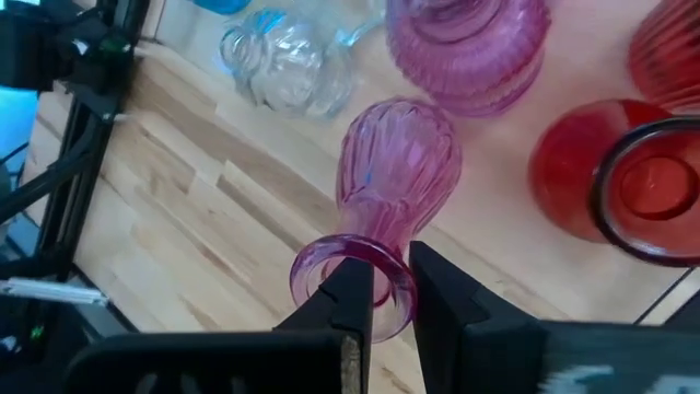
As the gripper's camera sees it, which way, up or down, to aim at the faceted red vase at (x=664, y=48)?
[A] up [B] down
[A]
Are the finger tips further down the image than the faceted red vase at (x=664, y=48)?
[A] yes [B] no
[A]
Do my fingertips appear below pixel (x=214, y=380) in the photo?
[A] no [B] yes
[A]
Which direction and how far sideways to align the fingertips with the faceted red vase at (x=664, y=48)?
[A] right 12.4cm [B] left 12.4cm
[A]
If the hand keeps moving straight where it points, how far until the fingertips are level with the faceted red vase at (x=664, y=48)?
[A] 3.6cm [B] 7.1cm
[B]
